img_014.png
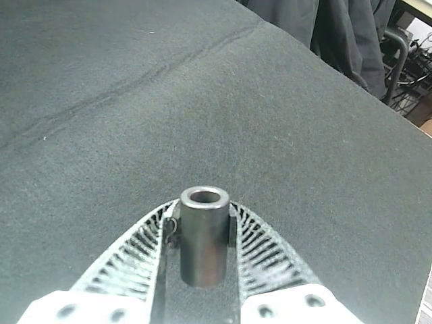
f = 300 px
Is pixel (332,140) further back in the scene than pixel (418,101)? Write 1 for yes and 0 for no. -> 0
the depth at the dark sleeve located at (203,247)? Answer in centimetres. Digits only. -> 12.1
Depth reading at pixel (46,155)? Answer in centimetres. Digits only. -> 22.2
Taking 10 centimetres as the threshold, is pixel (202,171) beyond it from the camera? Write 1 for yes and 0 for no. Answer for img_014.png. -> 1
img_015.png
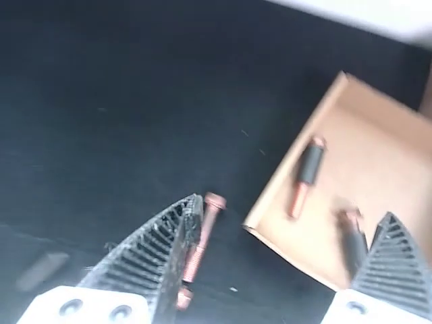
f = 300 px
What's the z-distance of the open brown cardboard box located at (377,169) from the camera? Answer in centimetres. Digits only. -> 28.0
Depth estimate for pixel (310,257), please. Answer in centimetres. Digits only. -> 26.4
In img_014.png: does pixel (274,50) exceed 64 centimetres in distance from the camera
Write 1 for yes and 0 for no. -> 0
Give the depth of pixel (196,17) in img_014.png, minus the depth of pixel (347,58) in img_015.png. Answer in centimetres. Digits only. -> 7.8
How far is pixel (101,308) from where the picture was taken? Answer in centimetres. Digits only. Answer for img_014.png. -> 7.3
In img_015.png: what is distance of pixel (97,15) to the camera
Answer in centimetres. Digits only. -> 31.5
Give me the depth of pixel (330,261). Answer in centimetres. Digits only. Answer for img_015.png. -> 26.3
